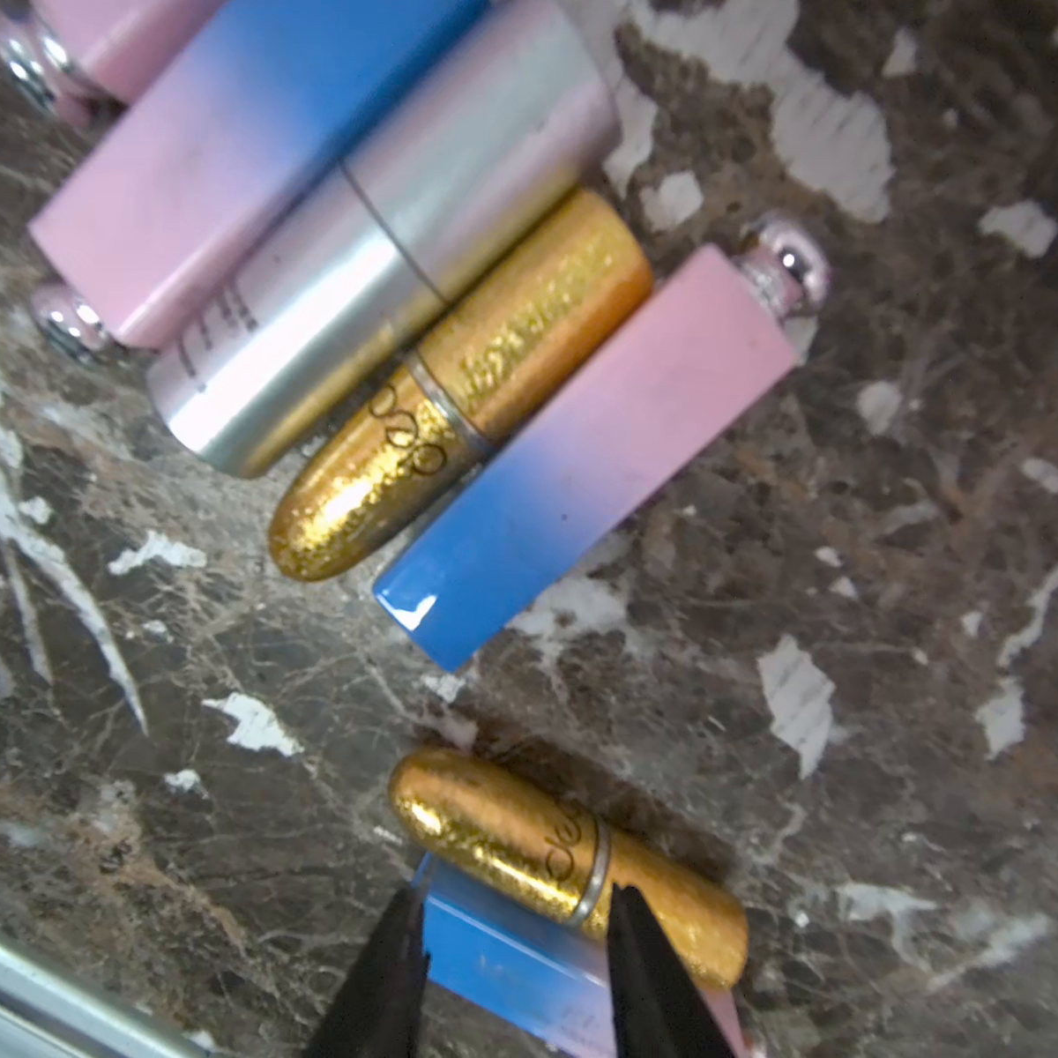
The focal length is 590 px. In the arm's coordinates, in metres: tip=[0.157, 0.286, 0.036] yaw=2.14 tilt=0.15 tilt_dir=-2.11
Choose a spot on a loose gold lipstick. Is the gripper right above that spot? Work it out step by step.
Loose gold lipstick: at (524, 843)
Going straight down, the gripper lands at: (522, 791)
Offset right in the picture ≈ 0.001 m
Offset up in the picture ≈ -0.008 m
Picture right, in the arm's axes = (cos(yaw), sin(yaw)) = (cos(2.14), sin(2.14)) = (-0.539, 0.842)
Picture up, in the arm's axes = (-sin(yaw), cos(yaw)) = (-0.842, -0.539)
Move = offset right * picture right + offset up * picture up = 0.001 * (-0.539, 0.842) + (-0.008) * (-0.842, -0.539) = (0.006, 0.005) m
New position = tip + move = (0.157, 0.286) + (0.006, 0.005) = (0.163, 0.291) m
Length of the move = sqrt(0.006^2 + 0.005^2) = 0.008 m
Lined up (within 0.02 m)? 0.008 < 0.02, so yes
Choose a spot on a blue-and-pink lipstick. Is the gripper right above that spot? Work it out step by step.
Blue-and-pink lipstick: at (497, 971)
Going straight down, the gripper lands at: (522, 791)
Offset right in the picture ≈ -0.004 m
Offset up in the picture ≈ -0.032 m
Picture right, in the arm's axes = (cos(yaw), sin(yaw)) = (cos(2.14), sin(2.14)) = (-0.539, 0.842)
Picture up, in the arm's axes = (-sin(yaw), cos(yaw)) = (-0.842, -0.539)
Move = offset right * picture right + offset up * picture up = -0.004 * (-0.539, 0.842) + (-0.032) * (-0.842, -0.539) = (0.029, 0.014) m
New position = tip + move = (0.157, 0.286) + (0.029, 0.014) = (0.186, 0.300) m
Length of the move = sqrt(0.029^2 + 0.014^2) = 0.032 m
Lined up (within 0.02 m)? 0.032 >= 0.02, so no
